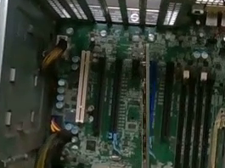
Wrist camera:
I'm checking: the spot at (49, 17) further than 0.2 m from the camera? (Y/N) Y.
Of the two, the spot at (168, 89) and the spot at (15, 58), which one is farther back? The spot at (168, 89).
distance camera the spot at (86, 20) Roughly 0.414 m.
So how far away from us is the spot at (105, 106) in this picture? Roughly 0.408 m.
how far is the spot at (49, 17) from the spot at (15, 58) in real life Roughly 0.106 m.
Q: distance between the spot at (99, 60) and the spot at (168, 89)? Roughly 0.090 m.
how far between the spot at (105, 106) and the spot at (86, 20) Roughly 0.108 m.
What's the z-distance of the spot at (99, 60) from the camera? Roughly 0.407 m.
